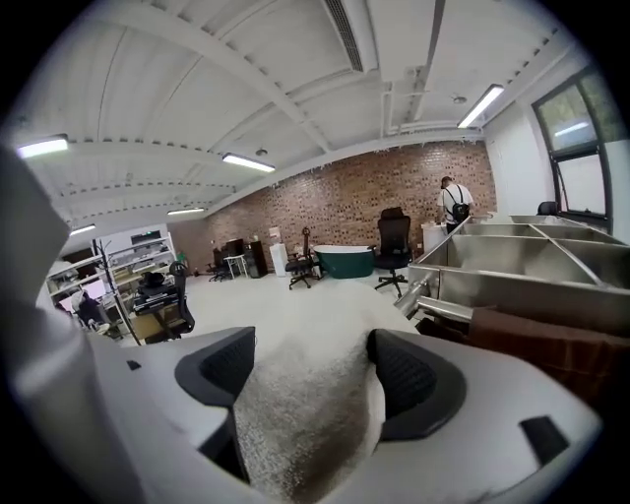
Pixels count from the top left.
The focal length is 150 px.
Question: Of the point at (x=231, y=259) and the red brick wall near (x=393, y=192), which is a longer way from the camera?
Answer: The point at (x=231, y=259)

